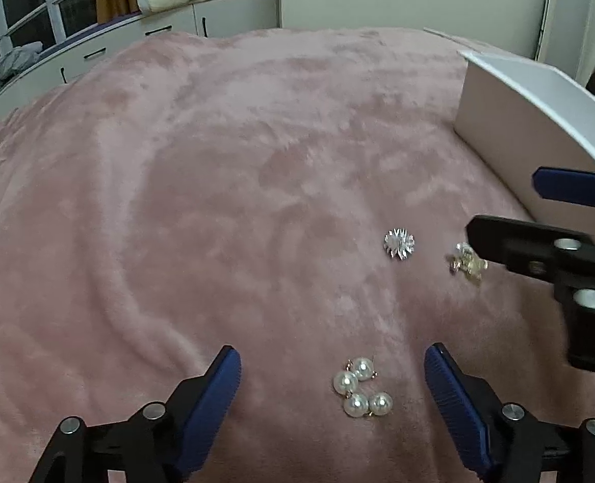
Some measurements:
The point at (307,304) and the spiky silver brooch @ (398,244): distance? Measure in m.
Somewhere around 0.076 m.
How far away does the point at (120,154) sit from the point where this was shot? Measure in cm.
Depth: 23.9 cm.
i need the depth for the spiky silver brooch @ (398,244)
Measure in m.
Roughly 0.198 m.
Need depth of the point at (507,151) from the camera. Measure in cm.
I'd say 23.5 cm.
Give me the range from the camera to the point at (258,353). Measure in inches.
Around 5.8 in.
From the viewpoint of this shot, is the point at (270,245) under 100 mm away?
no
